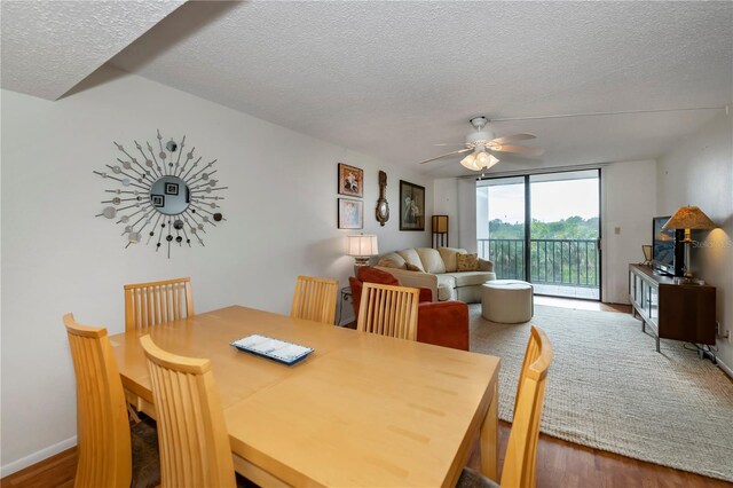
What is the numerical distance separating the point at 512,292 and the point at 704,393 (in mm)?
1907

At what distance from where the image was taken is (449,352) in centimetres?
143

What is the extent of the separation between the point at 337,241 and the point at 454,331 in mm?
2000

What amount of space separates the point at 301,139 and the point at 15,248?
8.11 feet

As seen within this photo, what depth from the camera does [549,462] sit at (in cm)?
177

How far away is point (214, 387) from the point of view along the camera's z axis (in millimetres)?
759

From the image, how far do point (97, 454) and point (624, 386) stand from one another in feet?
10.9

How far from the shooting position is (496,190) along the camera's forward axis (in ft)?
20.6

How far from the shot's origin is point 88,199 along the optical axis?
197 cm

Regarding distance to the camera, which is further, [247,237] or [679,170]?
[679,170]

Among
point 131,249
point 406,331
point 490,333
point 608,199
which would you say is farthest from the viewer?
point 608,199

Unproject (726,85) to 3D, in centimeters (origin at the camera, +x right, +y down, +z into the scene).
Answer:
(265, -117, 232)

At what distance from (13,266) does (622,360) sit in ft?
15.1

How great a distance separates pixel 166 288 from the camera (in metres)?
2.01

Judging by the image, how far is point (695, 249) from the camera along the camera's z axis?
3439 mm

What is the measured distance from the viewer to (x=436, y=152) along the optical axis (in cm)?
438

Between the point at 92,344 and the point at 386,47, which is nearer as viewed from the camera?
the point at 92,344

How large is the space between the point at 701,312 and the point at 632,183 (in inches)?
121

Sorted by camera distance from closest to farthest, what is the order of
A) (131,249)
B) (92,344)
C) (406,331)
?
(92,344) → (406,331) → (131,249)

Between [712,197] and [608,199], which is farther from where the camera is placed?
[608,199]

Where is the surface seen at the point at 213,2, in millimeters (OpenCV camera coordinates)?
(-713, -1125, 1474)

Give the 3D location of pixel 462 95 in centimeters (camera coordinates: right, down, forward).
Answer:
(75, -116, 248)

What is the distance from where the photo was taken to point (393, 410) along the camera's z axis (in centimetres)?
98
